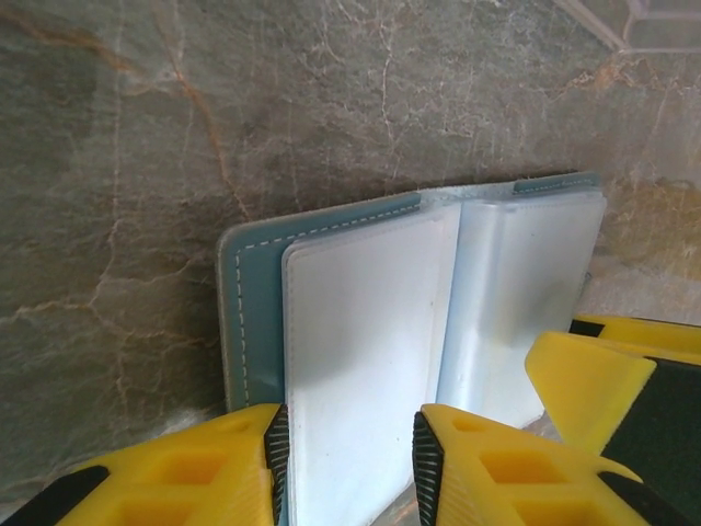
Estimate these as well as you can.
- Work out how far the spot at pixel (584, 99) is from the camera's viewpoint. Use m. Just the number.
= 0.154
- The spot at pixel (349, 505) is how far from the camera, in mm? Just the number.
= 120
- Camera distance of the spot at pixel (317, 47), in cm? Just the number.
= 8.7
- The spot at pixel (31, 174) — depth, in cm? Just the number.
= 6.6
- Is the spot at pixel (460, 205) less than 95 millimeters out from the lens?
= nope
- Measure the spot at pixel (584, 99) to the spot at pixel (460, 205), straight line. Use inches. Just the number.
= 3.0
